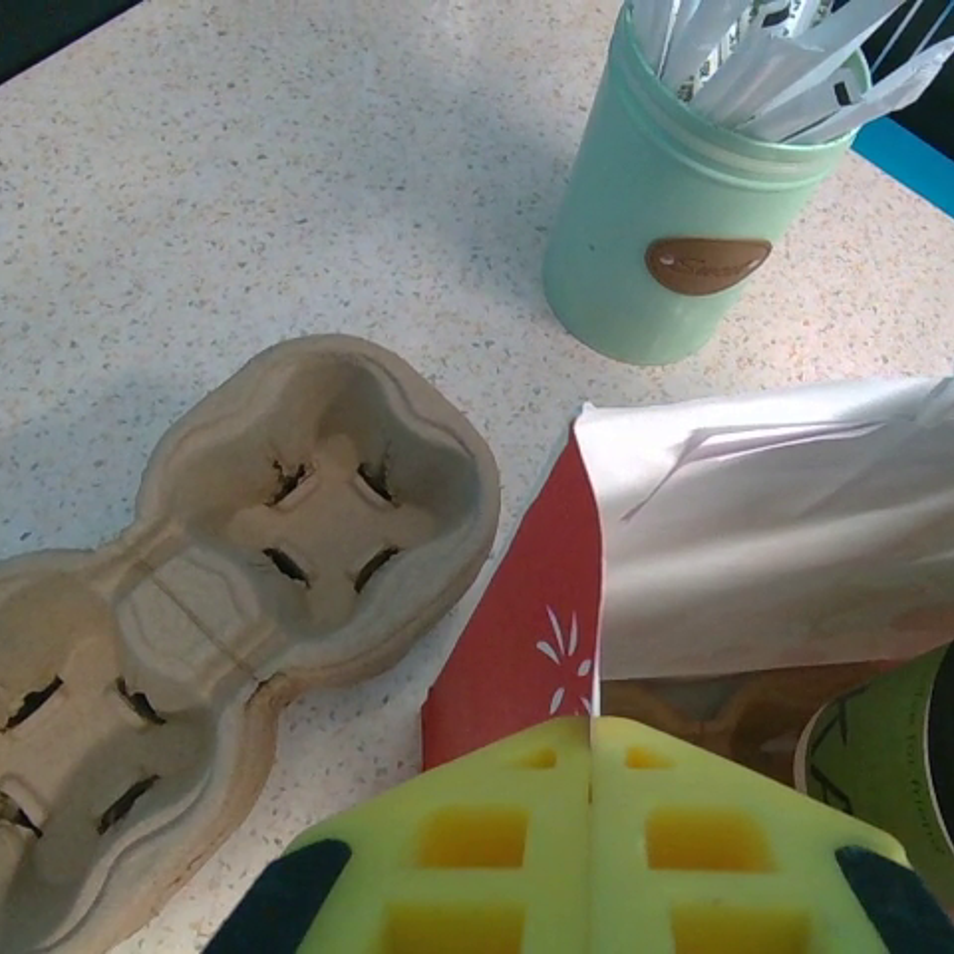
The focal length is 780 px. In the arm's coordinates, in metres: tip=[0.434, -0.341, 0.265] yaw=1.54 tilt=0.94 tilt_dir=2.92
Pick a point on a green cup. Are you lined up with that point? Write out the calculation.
Green cup: at (680, 203)
Spot straight below the gripper: (435, 814)
Gap right in the image ~ 0.068 m
Gap up in the image ~ 0.225 m
Image right, in the arm's axes = (cos(yaw), sin(yaw)) = (cos(1.54), sin(1.54)) = (0.031, 1.000)
Image up, in the arm's axes = (-sin(yaw), cos(yaw)) = (-1.000, 0.031)
Move = gap right * image right + gap up * image up = 0.068 * (0.031, 1.000) + 0.225 * (-1.000, 0.031) = (-0.223, 0.075) m
New position = tip + move = (0.434, -0.341) + (-0.223, 0.075) = (0.211, -0.266) m
Distance to move = sqrt((-0.223)**2 + 0.075**2) = 0.235 m
Lined up (within 0.02 m)? 0.235 >= 0.02, so no
